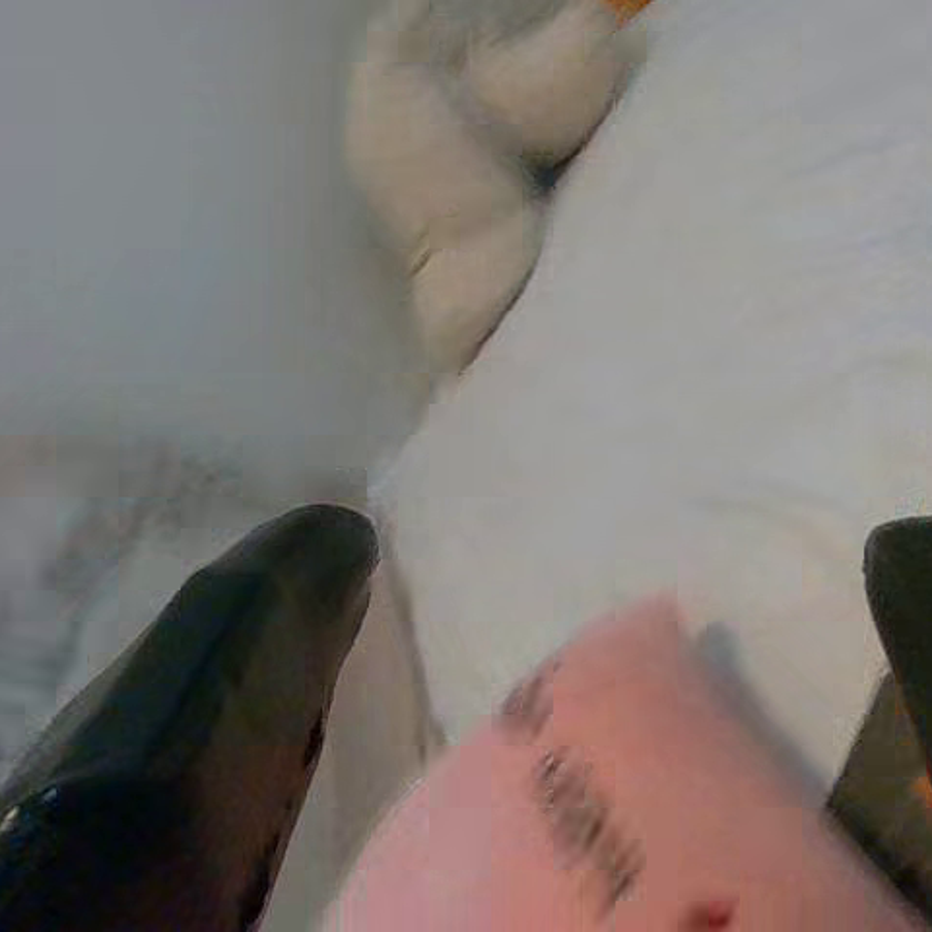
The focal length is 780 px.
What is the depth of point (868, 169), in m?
0.444
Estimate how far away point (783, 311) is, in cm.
45.3
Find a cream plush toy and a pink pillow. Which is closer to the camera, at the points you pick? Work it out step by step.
Cream plush toy: at (472, 92), depth: about 92.4 cm
Pink pillow: at (612, 804), depth: about 21.4 cm
Compare the depths: 21.4 < 92.4
Answer: pink pillow
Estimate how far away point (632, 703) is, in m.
0.250
